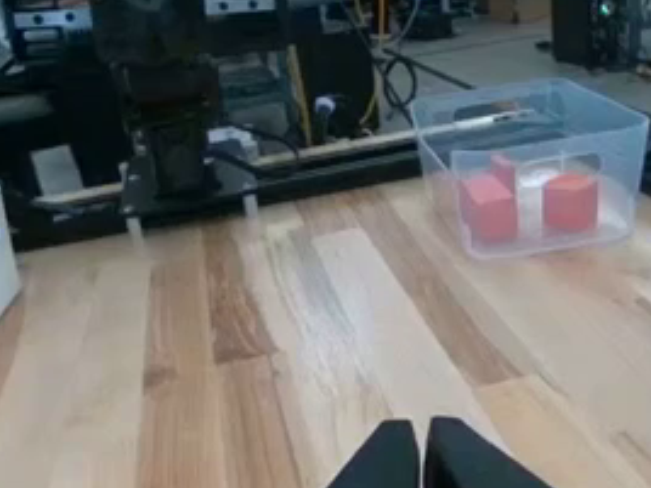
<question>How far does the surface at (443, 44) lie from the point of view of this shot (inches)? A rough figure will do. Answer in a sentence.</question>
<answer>It's 226 inches away.</answer>
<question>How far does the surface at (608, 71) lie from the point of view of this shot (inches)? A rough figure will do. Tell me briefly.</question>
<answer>Estimated at 208 inches.</answer>
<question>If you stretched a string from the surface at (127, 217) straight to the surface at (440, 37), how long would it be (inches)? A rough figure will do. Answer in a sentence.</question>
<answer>The distance is about 213 inches.</answer>
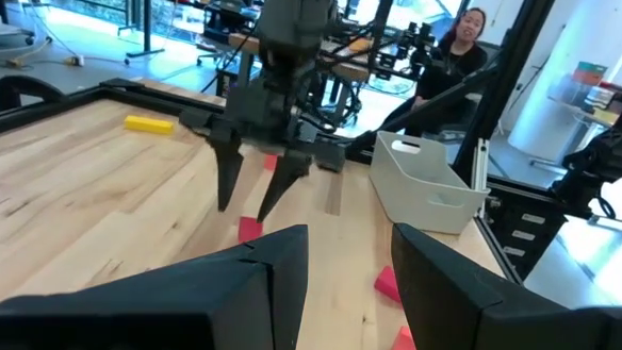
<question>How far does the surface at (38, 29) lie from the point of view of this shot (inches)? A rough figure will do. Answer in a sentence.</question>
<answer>It's 145 inches away.</answer>
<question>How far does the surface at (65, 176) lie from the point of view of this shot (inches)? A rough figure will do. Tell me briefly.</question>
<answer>Estimated at 17 inches.</answer>
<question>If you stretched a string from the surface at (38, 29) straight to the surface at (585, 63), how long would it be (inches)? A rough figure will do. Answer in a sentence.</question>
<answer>The distance is about 223 inches.</answer>
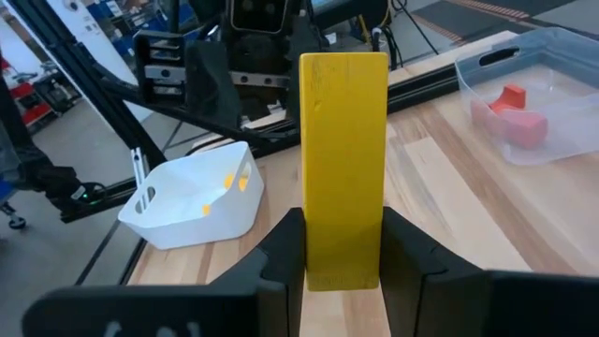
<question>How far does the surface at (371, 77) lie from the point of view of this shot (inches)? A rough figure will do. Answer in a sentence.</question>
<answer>It's 3 inches away.</answer>
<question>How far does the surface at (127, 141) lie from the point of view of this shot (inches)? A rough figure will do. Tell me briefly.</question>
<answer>Estimated at 22 inches.</answer>
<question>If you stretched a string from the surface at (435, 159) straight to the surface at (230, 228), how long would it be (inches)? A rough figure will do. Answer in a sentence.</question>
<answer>The distance is about 12 inches.</answer>
